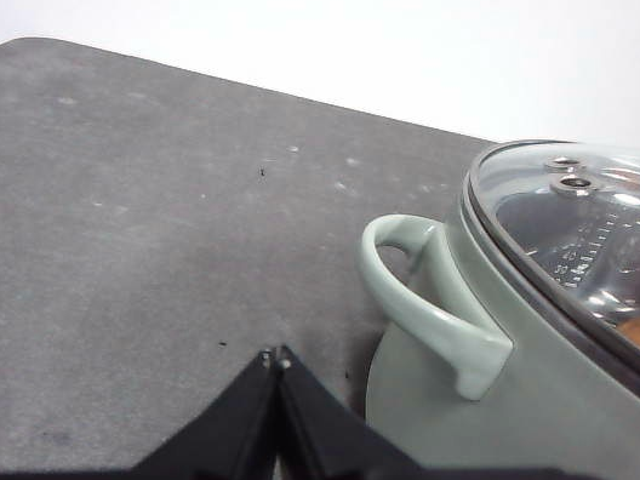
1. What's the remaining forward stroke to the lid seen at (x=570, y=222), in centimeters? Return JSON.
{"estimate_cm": 14.9}
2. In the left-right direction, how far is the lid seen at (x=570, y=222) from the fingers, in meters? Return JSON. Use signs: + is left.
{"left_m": -0.147}
